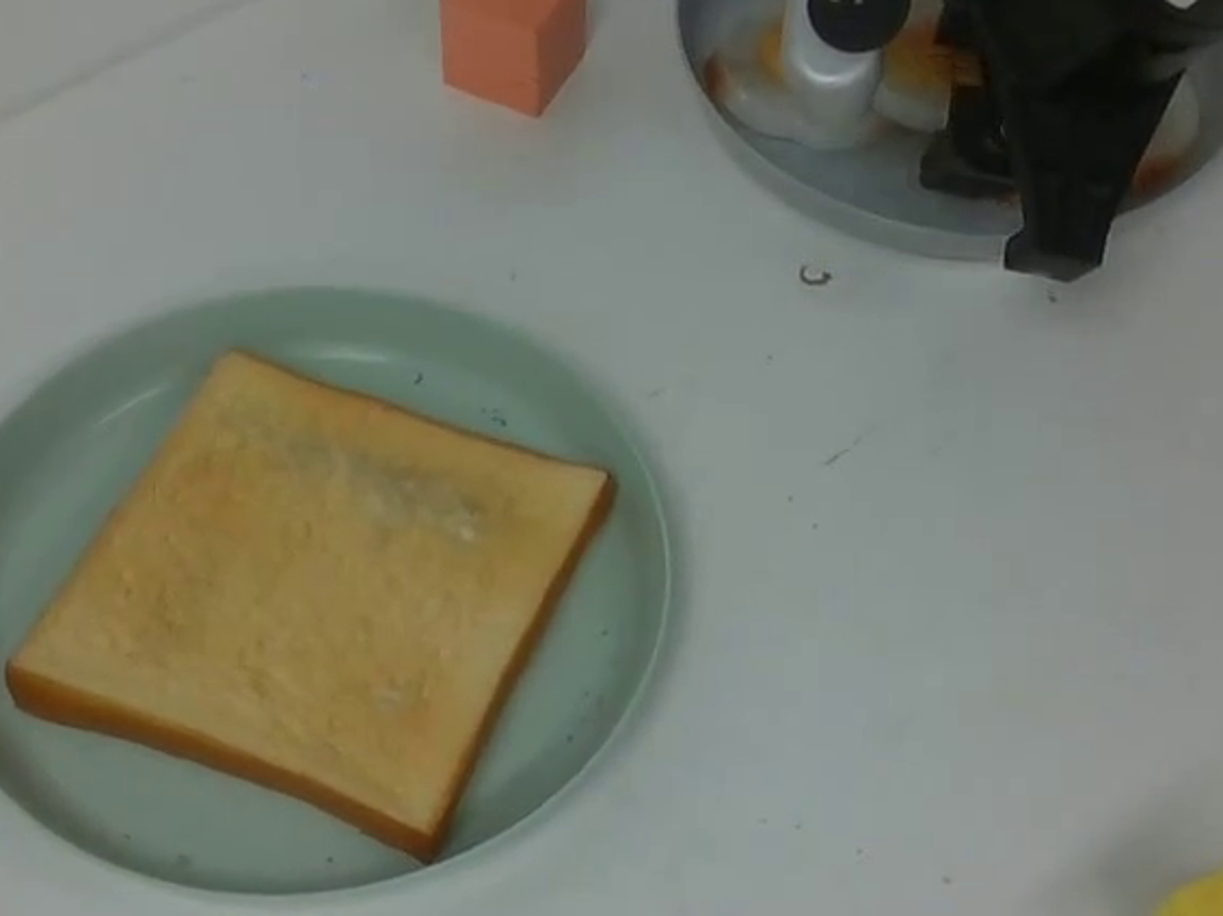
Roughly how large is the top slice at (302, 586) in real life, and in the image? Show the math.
True size ≈ 11.3 cm
Endpoints: (112, 516), (519, 666)
Size in the image = √((519 − 112)² + (666 − 516)²) = 434 px
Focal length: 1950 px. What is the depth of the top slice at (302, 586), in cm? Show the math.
Distance = focal length × true size / size in the image = 1950 × 11.3 / 434 = 50.8 cm
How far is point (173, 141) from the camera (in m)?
0.615
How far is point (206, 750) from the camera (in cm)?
47.5
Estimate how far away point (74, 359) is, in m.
0.532
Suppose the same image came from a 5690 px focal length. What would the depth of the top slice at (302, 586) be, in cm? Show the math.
Distance = focal length × true size / size in the image = 5690 × 11.3 / 434 = 148.1 cm
